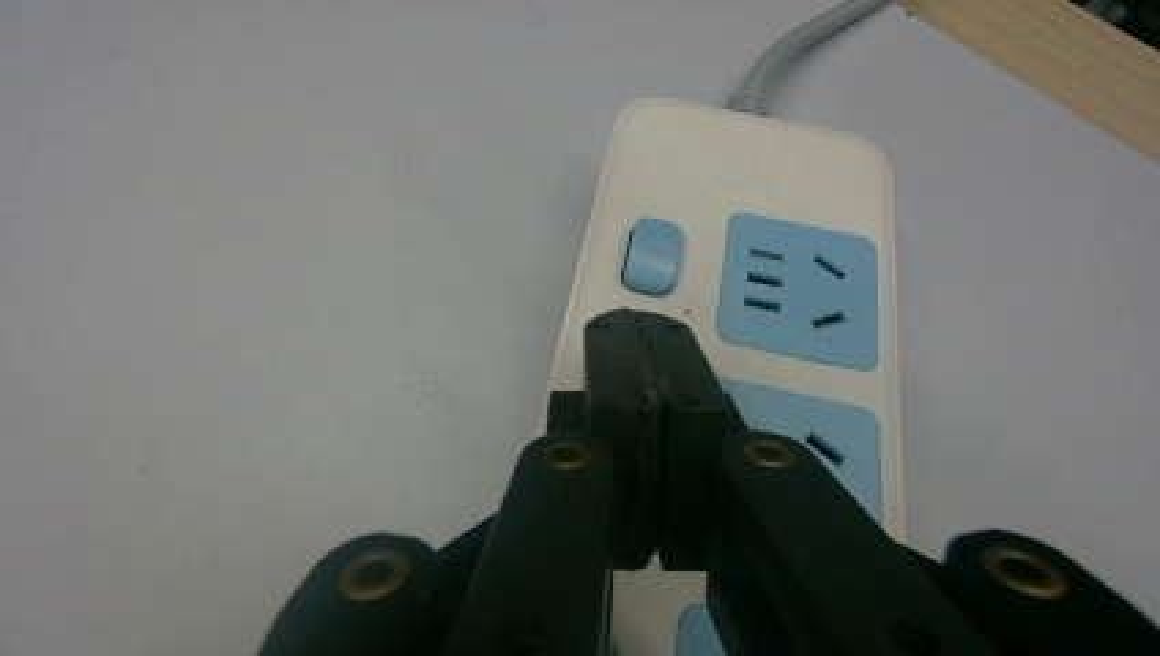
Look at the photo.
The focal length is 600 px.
### Quick check: width of the blue switch? (in meters) Format: JSON
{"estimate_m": 0.011}

### What distance separates the white power strip from the camera? (in meters) Format: JSON
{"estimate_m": 0.142}

